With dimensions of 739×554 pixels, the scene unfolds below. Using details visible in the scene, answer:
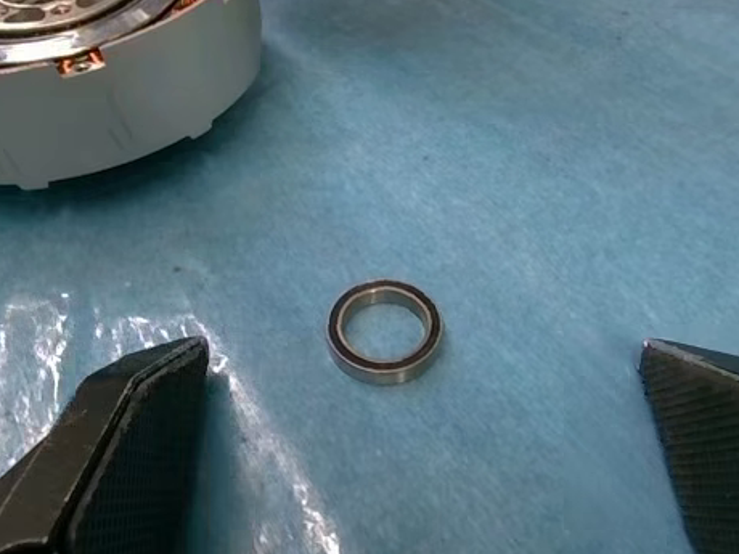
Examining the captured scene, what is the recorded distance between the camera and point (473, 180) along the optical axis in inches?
5.34

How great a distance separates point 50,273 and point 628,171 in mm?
120

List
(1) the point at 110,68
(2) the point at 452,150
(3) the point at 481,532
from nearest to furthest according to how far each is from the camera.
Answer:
(3) the point at 481,532
(1) the point at 110,68
(2) the point at 452,150

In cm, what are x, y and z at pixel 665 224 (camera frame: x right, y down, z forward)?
(5.8, -1.0, 12.5)

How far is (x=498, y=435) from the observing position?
0.10 meters

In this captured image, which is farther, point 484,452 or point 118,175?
point 118,175

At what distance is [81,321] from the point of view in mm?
114

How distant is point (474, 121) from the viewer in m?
0.15

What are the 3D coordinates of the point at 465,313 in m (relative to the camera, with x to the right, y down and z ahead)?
(0.017, 0.007, 0.113)

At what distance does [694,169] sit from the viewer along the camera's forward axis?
0.14 m

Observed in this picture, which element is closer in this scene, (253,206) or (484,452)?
(484,452)

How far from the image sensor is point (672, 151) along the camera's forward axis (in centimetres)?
13.9

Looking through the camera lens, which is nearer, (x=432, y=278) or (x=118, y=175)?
(x=432, y=278)

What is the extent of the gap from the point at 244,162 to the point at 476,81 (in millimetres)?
62

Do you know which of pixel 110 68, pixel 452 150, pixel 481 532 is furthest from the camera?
pixel 452 150

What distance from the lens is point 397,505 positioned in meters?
0.09

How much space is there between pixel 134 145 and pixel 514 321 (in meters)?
0.08

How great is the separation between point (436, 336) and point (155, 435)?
0.162ft

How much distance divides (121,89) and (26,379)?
57 millimetres

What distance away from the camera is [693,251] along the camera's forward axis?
0.394ft

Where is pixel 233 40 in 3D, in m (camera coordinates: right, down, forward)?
(-0.029, -0.050, 0.136)

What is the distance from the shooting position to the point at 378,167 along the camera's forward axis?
14.0 centimetres
